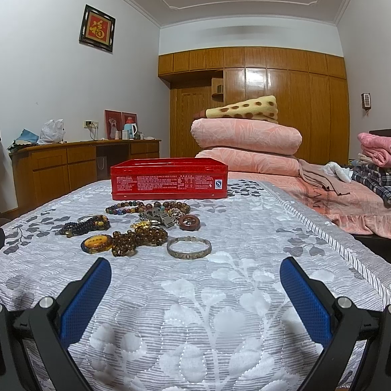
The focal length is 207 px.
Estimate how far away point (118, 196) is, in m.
0.404
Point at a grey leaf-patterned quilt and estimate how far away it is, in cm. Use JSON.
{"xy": [228, 285], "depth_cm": 15.5}
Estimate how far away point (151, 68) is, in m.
3.228
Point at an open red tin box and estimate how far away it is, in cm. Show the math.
Location: (169, 178)
Edge pixels: (110, 179), (227, 178)
Apparent size = sqrt((227 - 110)**2 + (179 - 178)**2) = 117 px
Physical size ~ 24.1 cm
Distance = focal length * physical size / apparent size = 207 * 24.1 / 117 = 42.6 cm
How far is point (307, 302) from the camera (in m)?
0.074
